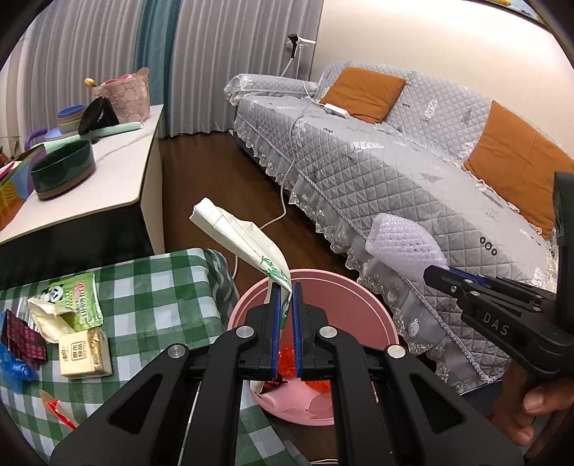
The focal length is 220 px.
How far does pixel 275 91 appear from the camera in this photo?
1400mm

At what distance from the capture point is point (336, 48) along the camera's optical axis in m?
1.424

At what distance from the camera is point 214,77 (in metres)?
1.541

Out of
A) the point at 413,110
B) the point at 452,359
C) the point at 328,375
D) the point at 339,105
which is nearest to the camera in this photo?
the point at 328,375

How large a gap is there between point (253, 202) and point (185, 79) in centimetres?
146.3

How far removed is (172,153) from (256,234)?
1672mm

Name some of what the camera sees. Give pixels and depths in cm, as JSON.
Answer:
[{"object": "pink bin", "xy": [344, 287], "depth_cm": 36.3}, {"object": "green checked table", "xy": [161, 287], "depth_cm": 25.3}, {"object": "grey sofa", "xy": [395, 169], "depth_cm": 47.9}, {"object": "cream paper bag", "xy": [244, 238], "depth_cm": 11.6}]

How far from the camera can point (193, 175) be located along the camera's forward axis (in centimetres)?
118.6

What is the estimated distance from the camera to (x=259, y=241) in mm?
124

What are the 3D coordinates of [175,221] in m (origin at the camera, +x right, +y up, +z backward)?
(-0.472, 0.052, -0.853)

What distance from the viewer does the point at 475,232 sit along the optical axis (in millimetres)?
320

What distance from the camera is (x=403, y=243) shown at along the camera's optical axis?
174 millimetres

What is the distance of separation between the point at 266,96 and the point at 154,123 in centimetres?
101.0

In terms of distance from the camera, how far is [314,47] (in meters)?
1.637

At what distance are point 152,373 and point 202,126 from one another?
219.5cm

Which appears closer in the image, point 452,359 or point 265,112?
point 452,359

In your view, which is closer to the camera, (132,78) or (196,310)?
(196,310)

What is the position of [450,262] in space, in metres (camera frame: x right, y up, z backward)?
(0.348, -0.061, -0.373)
